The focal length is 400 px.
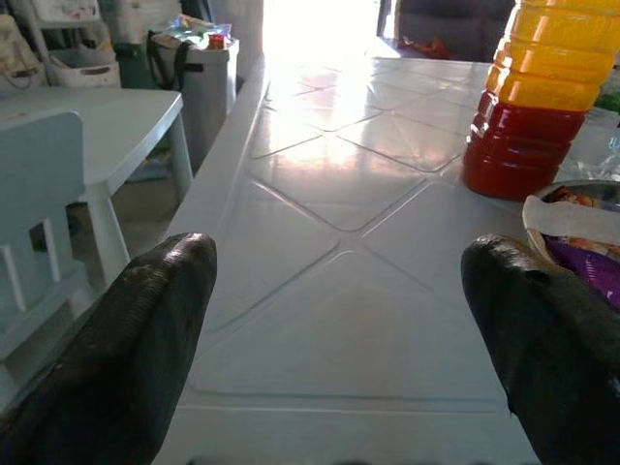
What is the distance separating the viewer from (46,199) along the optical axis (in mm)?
699

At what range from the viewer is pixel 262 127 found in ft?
1.234

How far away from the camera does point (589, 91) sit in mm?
241

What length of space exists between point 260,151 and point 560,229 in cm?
22.1

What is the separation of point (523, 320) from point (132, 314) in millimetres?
69

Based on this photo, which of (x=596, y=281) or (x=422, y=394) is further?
(x=596, y=281)

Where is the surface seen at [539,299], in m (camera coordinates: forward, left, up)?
(0.069, -0.040, -0.012)

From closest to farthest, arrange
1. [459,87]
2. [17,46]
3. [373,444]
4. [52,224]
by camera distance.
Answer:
[373,444] < [459,87] < [52,224] < [17,46]

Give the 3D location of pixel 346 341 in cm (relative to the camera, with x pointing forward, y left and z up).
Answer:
(16.1, -1.3, -4.4)

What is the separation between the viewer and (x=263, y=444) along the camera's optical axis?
123mm

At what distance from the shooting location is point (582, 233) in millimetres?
194

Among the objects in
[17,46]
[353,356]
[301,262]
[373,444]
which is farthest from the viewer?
[17,46]

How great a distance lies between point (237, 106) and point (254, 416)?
0.371m

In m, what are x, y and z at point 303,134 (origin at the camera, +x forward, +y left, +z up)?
(0.371, 0.009, 0.093)

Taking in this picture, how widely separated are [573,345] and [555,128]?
0.240 meters

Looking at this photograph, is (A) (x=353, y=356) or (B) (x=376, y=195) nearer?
(A) (x=353, y=356)

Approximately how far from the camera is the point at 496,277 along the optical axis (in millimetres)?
85

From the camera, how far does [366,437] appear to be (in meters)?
0.128

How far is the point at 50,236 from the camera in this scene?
744 millimetres

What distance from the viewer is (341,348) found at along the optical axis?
15.8 cm

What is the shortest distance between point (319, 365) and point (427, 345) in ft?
0.152

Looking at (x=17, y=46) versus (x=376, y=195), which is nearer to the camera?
(x=376, y=195)

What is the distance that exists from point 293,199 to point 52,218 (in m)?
0.669
